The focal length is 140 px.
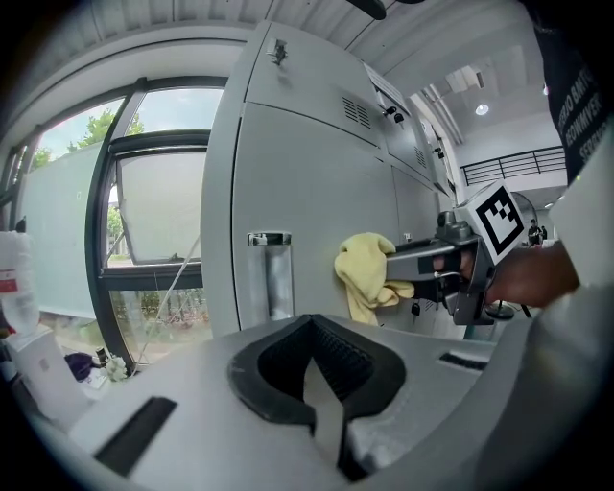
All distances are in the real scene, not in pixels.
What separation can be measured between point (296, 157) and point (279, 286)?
150mm

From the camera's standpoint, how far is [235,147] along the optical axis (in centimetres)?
13.4

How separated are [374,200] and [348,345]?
0.735 feet

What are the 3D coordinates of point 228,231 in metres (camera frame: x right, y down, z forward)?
(-0.077, -0.012, 0.131)

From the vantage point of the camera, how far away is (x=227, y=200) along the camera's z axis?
13.0 centimetres

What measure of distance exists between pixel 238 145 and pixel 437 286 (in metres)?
0.313

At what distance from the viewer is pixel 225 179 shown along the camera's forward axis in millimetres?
129

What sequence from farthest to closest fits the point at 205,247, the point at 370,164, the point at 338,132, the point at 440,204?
the point at 440,204 > the point at 370,164 > the point at 338,132 > the point at 205,247

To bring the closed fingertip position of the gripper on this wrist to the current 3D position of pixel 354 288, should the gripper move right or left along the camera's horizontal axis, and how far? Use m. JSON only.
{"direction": "right", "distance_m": 0.047}

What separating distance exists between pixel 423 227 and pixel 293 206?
1.193 feet

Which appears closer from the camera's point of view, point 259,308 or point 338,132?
point 259,308

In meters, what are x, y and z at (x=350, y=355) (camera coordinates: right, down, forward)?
(0.021, 0.057, 0.061)

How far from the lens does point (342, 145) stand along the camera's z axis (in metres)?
0.201

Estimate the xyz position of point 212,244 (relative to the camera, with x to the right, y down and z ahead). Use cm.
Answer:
(-9.2, 0.0, 12.4)

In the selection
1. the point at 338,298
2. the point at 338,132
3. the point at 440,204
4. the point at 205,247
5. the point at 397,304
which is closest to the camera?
the point at 205,247

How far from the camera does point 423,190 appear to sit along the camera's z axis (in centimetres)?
33.9

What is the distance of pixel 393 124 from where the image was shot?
0.297 m

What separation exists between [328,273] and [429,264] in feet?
0.369

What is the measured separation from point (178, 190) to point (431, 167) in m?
1.326

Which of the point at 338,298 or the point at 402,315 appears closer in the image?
the point at 338,298

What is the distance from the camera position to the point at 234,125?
0.131 metres

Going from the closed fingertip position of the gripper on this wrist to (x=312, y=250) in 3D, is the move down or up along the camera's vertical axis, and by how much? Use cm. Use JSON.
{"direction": "up", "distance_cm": 4.5}

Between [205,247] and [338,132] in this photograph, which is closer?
[205,247]

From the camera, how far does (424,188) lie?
0.345 metres

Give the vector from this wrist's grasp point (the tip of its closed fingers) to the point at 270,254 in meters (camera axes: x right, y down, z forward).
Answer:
(-0.044, -0.043, 0.022)

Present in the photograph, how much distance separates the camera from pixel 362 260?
0.154 meters

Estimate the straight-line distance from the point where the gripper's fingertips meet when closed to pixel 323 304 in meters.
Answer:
0.063
